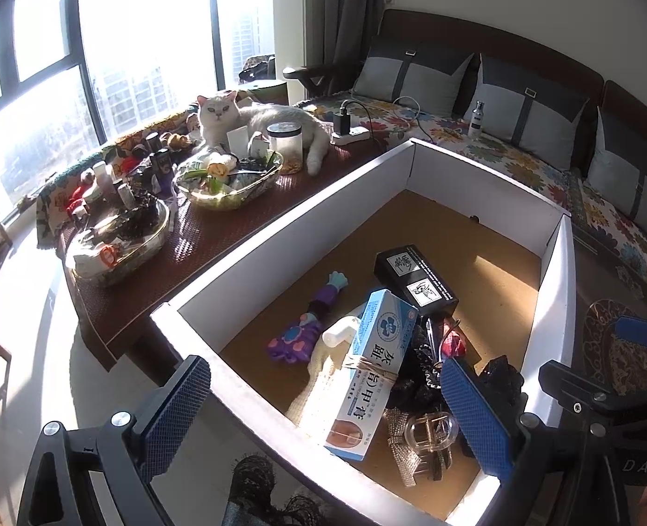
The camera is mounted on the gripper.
How far is it from the surface at (220, 314) over to the surface at (176, 309)?
[A] 5.6 cm
[B] 2.9 cm
[A] 5.6 cm
How far off is the surface at (220, 314) from whoever took this picture?
[A] 12.8 cm
[B] 9.0 cm
[C] 18.3 cm
[D] 26.3 cm
[D] 26.3 cm
Is the surface at (432, 119) more distant from the camera than 49 cm?
[A] Yes
[B] No
[A] Yes
